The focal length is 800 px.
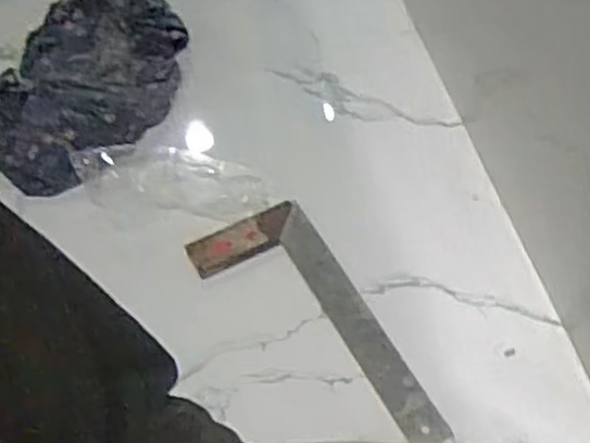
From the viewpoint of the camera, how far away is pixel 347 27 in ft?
3.567

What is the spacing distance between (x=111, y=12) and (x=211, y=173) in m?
0.248

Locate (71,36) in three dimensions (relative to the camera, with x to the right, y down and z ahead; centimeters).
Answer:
(-27.0, -22.2, 100.5)

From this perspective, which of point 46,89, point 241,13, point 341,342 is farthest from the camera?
point 241,13

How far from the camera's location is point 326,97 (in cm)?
100.3

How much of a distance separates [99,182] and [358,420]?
0.406 metres

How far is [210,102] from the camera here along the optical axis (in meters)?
1.026

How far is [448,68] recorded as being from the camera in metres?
1.152

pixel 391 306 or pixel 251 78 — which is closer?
pixel 391 306

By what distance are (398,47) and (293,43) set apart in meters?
0.137

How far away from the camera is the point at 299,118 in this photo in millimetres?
999

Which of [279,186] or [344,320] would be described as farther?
[279,186]

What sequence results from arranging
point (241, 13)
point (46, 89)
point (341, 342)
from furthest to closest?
point (241, 13) → point (46, 89) → point (341, 342)

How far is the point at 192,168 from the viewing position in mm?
914

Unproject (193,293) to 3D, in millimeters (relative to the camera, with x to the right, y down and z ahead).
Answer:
(-103, 74, 813)

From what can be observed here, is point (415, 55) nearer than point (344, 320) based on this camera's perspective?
No

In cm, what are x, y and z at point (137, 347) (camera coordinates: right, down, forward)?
(-7.8, 6.3, 39.3)

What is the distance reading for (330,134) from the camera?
0.982 metres

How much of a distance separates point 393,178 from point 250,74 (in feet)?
0.789

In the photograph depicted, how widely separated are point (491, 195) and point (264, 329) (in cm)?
29.8

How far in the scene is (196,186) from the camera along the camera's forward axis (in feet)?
2.959

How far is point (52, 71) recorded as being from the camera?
38.51 inches

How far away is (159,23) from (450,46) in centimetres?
40.5
